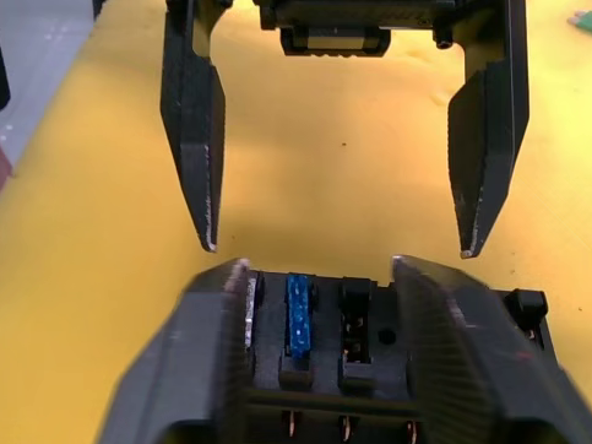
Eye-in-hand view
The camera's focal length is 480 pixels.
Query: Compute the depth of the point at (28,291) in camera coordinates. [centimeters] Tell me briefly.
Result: Along the camera's viewing axis, the point at (28,291) is 15.4 centimeters out.
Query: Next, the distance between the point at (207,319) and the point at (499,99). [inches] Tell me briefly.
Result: The point at (207,319) and the point at (499,99) sit about 4.1 inches from each other.
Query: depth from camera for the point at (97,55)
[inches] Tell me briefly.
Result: The camera is separated from the point at (97,55) by 9.1 inches.
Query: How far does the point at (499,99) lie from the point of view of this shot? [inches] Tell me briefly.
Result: The camera sees the point at (499,99) at a depth of 5.3 inches.
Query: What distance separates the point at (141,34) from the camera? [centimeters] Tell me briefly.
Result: The estimated depth of the point at (141,34) from the camera is 24.3 centimeters.
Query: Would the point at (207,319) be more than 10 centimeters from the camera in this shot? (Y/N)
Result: N
